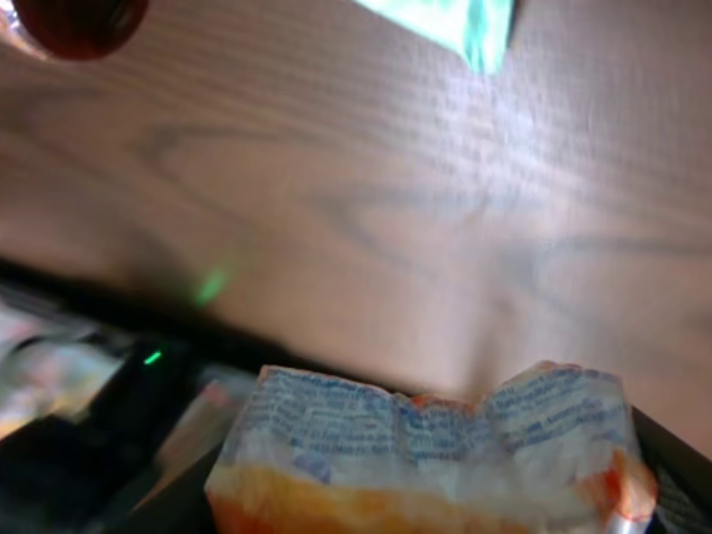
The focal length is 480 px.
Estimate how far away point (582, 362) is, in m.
0.28
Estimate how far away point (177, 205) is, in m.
0.29
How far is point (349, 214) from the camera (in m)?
0.25
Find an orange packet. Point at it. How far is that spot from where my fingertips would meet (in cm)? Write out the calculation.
Where the fingertips would meet: at (427, 441), depth ≈ 9.5 cm
Orange packet: at (433, 436), depth ≈ 7.9 cm
Forward = object depth − fingertip depth = 7.9 − 9.5 = -1.6 cm
Right of the fingertips ≈ 0.1 cm
Down from the fingertips ≈ -0.7 cm
Total distance = √(forward² + right² + down²) = √((-1.6)² + 0.1² + (-0.7)²) = 1.7 cm
